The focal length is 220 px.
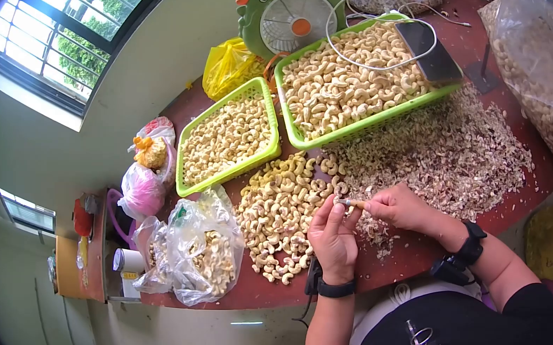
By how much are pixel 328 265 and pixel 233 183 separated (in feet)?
1.109

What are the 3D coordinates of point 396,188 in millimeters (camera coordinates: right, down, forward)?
(169, 22, 271)

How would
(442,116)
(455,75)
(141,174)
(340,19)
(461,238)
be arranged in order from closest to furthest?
(461,238) < (455,75) < (442,116) < (340,19) < (141,174)

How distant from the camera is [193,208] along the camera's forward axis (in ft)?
1.308

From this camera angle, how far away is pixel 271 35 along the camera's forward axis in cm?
53.0

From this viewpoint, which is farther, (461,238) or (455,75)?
(455,75)

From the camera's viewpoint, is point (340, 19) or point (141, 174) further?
point (141, 174)

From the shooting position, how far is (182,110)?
876mm

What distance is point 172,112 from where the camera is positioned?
92.9cm

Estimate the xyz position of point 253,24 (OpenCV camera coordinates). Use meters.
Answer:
(-0.055, -0.333, 0.403)

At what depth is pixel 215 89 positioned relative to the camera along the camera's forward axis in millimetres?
612

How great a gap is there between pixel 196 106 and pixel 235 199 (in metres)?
0.505

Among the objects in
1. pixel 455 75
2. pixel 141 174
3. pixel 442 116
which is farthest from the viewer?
pixel 141 174

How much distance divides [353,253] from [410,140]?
0.224m

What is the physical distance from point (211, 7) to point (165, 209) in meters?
2.269

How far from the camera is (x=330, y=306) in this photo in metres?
0.292

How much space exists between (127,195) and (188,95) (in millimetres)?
530

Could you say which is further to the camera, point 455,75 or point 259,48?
point 259,48

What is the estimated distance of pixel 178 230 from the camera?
436 mm

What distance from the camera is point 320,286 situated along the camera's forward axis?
303 millimetres

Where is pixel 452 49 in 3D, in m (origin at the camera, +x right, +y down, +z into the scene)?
(0.424, -0.311, 0.330)

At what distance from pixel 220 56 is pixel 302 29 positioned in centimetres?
29.4

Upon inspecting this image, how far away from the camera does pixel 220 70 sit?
22.80 inches
